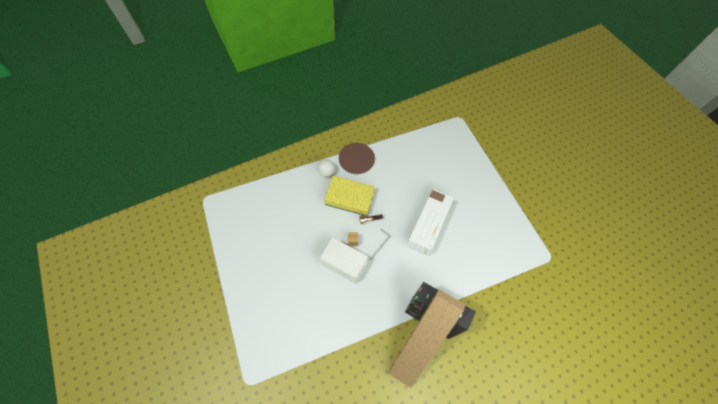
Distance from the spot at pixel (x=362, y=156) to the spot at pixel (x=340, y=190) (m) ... 0.118
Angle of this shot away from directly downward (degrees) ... 27
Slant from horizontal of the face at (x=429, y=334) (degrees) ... 53
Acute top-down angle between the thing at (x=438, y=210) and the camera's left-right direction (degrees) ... 64
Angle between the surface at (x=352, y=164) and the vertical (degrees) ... 90
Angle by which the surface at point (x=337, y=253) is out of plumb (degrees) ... 90
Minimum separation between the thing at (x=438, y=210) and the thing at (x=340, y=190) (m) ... 0.104
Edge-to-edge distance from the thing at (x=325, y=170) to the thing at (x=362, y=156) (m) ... 0.020
